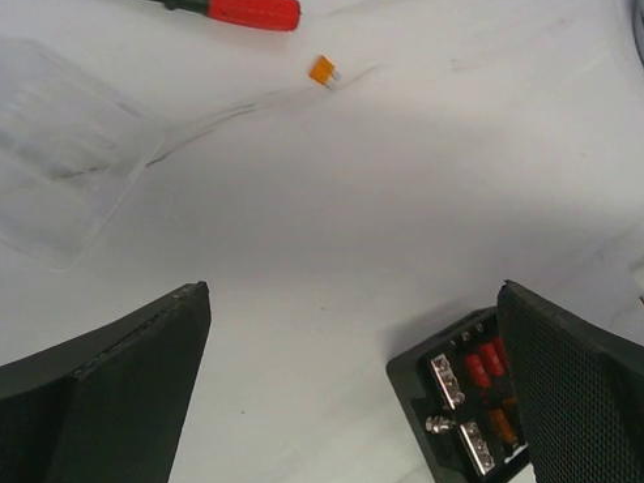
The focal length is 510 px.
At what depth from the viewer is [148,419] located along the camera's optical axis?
0.11 metres

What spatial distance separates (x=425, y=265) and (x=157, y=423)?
0.24m

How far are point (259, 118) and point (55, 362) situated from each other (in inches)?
9.46

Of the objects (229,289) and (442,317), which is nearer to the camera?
(229,289)

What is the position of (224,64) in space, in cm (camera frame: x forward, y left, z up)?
(31.1, 5.9, 10.7)

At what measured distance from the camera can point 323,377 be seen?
0.29 metres

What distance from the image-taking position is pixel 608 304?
390mm

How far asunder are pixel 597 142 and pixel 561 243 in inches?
4.69

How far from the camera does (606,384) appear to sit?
8.4cm

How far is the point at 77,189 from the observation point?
262mm

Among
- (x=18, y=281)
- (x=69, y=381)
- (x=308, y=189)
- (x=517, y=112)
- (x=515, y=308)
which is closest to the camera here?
(x=69, y=381)

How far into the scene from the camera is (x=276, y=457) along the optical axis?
267 millimetres

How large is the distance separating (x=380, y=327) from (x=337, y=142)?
0.12 m

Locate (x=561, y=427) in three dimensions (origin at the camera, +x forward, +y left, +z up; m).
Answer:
(0.103, -0.049, -0.038)

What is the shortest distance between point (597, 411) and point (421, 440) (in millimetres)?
223

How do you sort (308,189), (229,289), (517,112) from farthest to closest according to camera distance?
(517,112)
(308,189)
(229,289)

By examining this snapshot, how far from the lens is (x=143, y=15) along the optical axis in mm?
299

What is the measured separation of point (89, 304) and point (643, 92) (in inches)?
20.76

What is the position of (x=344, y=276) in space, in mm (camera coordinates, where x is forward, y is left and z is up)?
(307, -14, -20)

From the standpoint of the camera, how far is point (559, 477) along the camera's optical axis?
10.4 cm

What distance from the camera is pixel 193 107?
0.30 metres

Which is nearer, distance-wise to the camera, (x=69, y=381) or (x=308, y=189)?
(x=69, y=381)

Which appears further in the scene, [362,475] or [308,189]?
[308,189]
